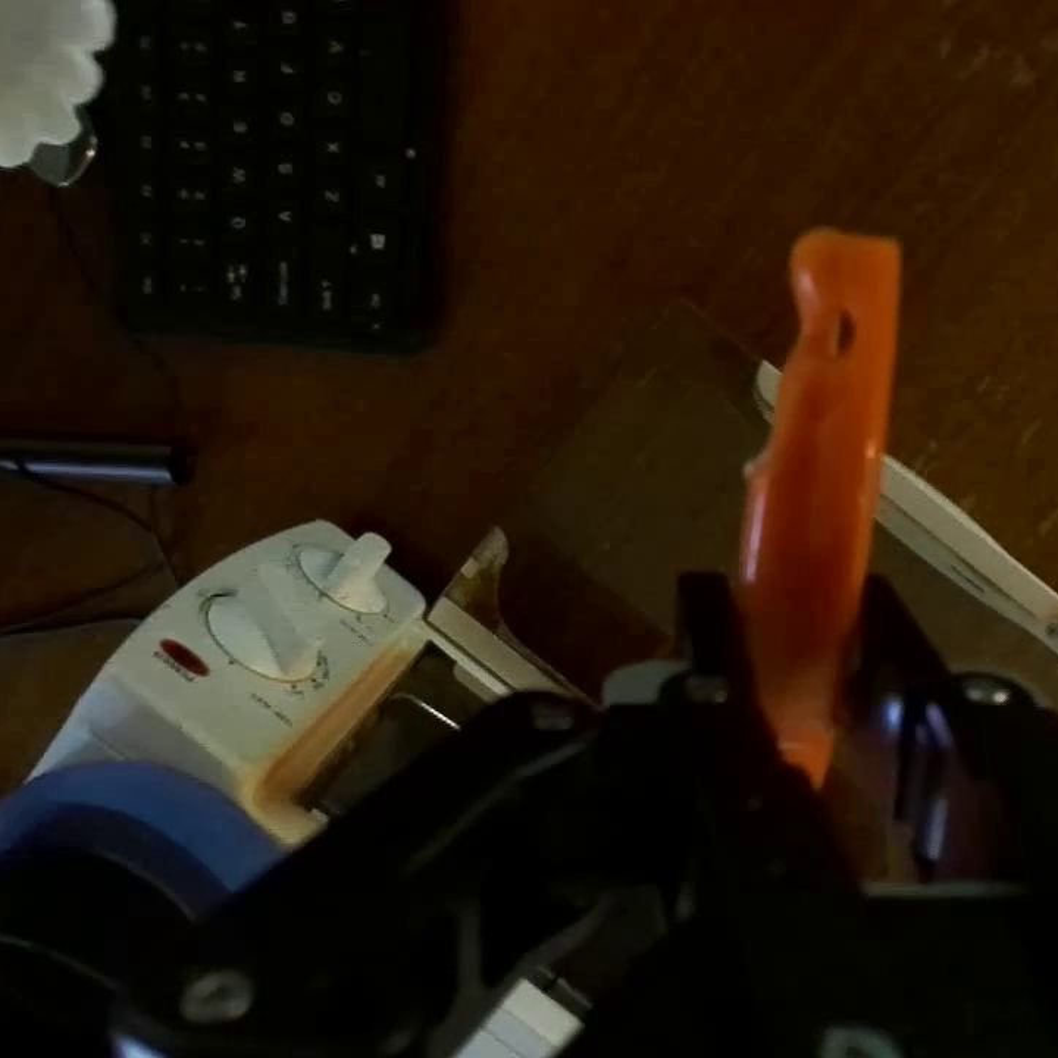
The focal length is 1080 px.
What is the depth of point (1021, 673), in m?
0.460
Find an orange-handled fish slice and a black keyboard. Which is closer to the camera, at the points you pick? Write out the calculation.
Orange-handled fish slice: pixel (813, 487), depth ~ 15.2 cm
Black keyboard: pixel (271, 137), depth ~ 44.0 cm
Compare the depths: 15.2 < 44.0
Closer to the camera: orange-handled fish slice
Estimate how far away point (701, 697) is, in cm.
12.6
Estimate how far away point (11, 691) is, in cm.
53.8
